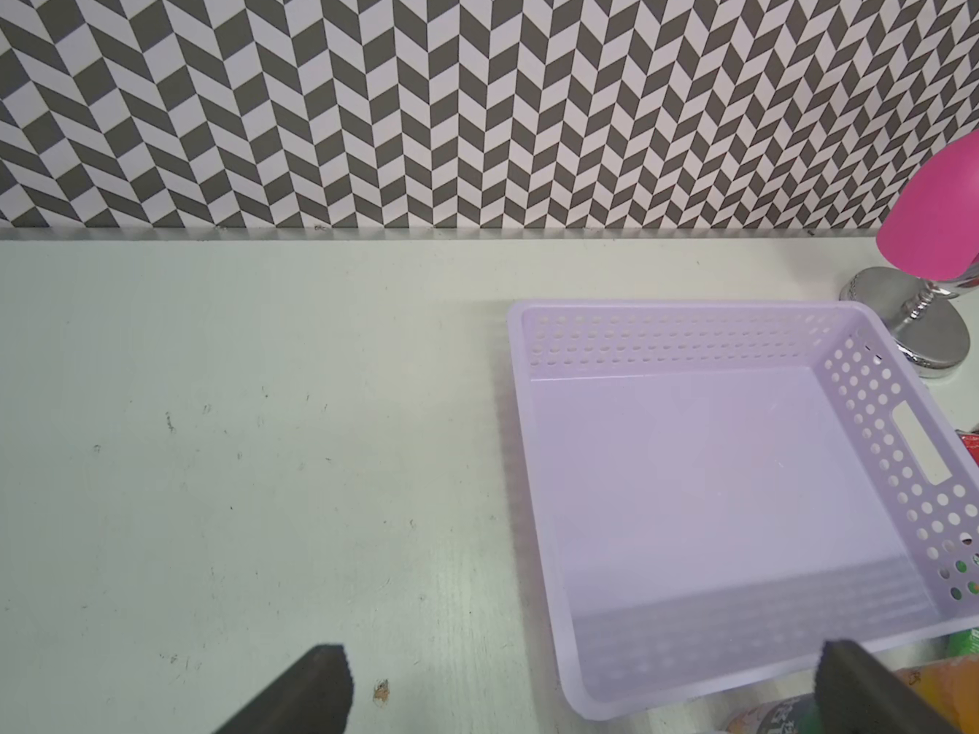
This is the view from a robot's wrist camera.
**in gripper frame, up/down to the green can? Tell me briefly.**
Looks like 6.8 inches down.

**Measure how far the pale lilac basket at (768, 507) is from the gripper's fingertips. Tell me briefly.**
It's 14.4 inches.

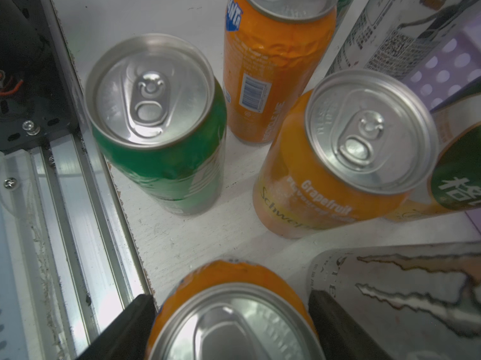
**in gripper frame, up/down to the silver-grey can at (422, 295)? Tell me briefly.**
Looks like 0.5 inches up.

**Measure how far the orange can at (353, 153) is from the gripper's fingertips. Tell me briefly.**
It's 3.1 inches.

